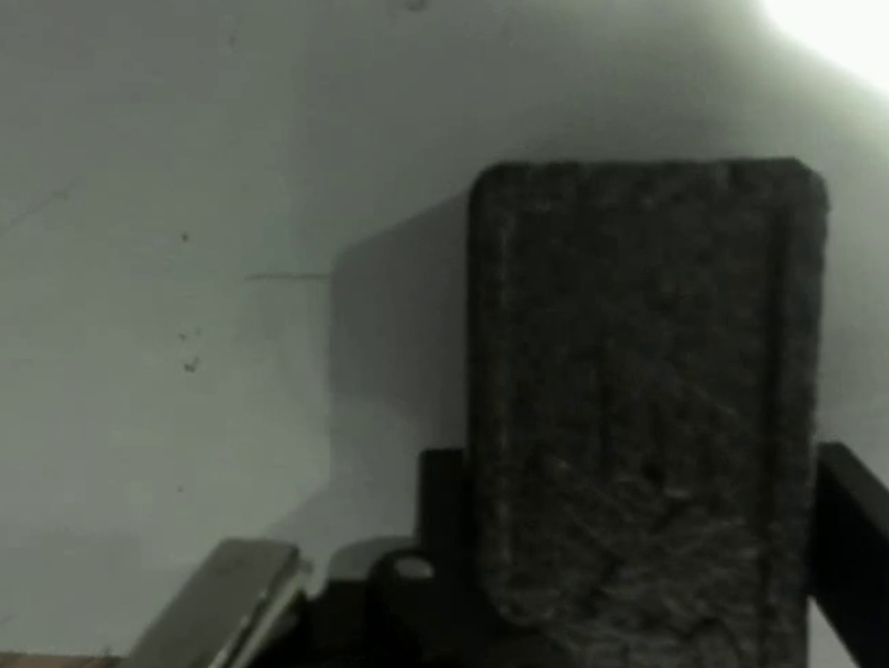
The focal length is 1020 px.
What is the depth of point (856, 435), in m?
0.17
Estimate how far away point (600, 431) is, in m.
0.15
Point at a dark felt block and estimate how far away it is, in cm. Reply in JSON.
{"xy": [648, 347], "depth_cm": 14.8}
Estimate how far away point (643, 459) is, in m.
0.15
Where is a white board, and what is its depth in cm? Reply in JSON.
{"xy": [46, 362], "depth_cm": 19.2}
